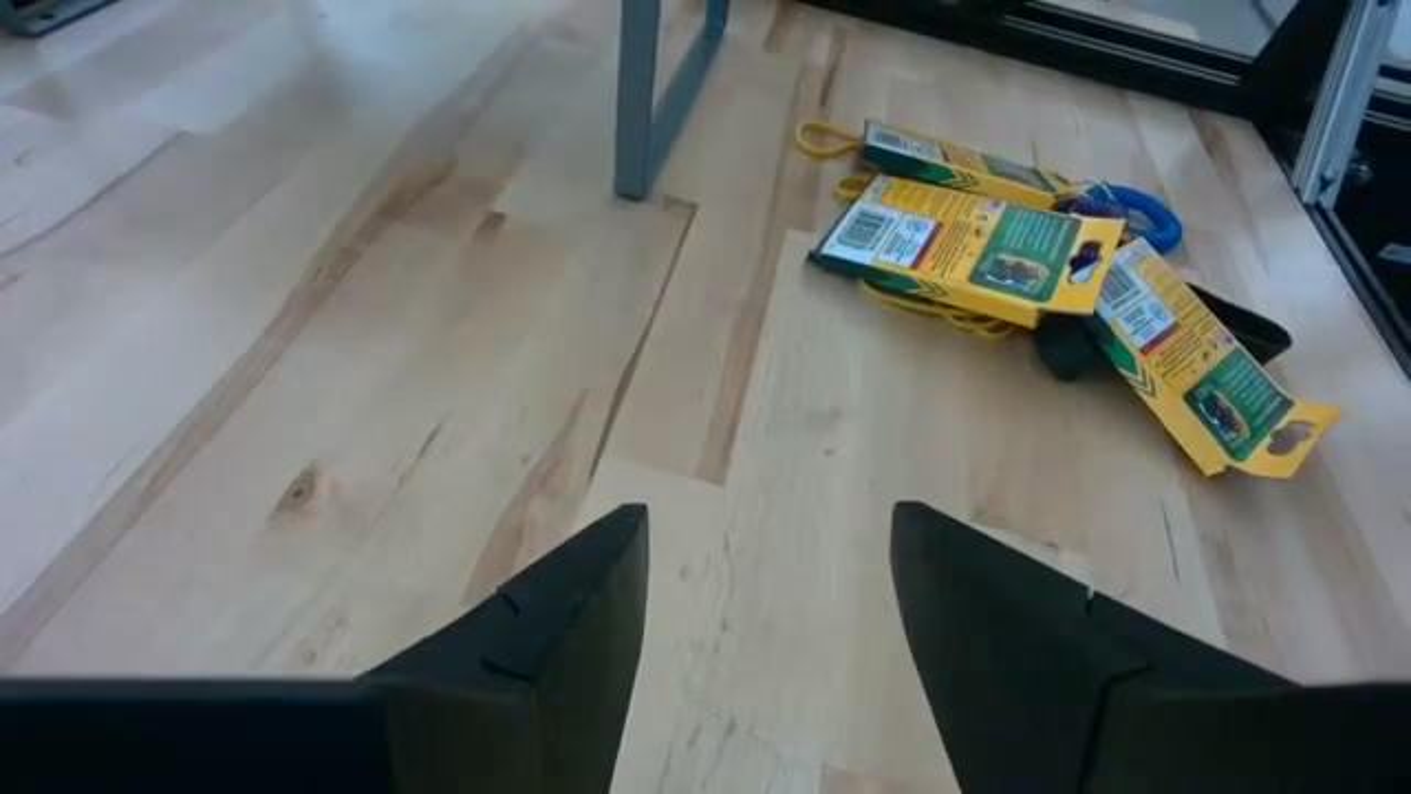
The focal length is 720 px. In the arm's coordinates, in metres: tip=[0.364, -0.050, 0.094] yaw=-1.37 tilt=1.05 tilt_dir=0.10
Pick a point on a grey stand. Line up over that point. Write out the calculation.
Grey stand: at (649, 124)
Spot straight below the gripper: (681, 731)
Error right in the image ≈ -0.025 m
Error up in the image ≈ 0.234 m
Image right, in the arm's axes = (cos(yaw), sin(yaw)) = (cos(-1.37), sin(-1.37)) = (0.199, -0.980)
Image up, in the arm's axes = (-sin(yaw), cos(yaw)) = (0.980, 0.199)
Move = error right × image right + error up × image up = -0.025 × (0.199, -0.980) + 0.234 × (0.980, 0.199) = (0.224, 0.071) m
Goal = tip + move = (0.364, -0.050) + (0.224, 0.071) = (0.588, 0.021) m
Distance to move = √(0.224² + 0.071²) = 0.235 m
Lined up before moving (within 0.02 m)? 0.235 ≥ 0.02, so no
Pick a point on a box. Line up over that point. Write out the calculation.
Box: at (949, 245)
Spot straight below the gripper: (681, 731)
Error right in the image ≈ 0.110 m
Error up in the image ≈ 0.197 m
Image right, in the arm's axes = (cos(yaw), sin(yaw)) = (cos(-1.37), sin(-1.37)) = (0.199, -0.980)
Image up, in the arm's axes = (-sin(yaw), cos(yaw)) = (0.980, 0.199)
Move = error right × image right + error up × image up = 0.110 × (0.199, -0.980) + 0.197 × (0.980, 0.199) = (0.215, -0.069) m
Goal = tip + move = (0.364, -0.050) + (0.215, -0.069) = (0.579, -0.119) m
Distance to move = √(0.215² + (-0.069)²) = 0.226 m
Lined up before moving (within 0.02 m)? 0.226 ≥ 0.02, so no
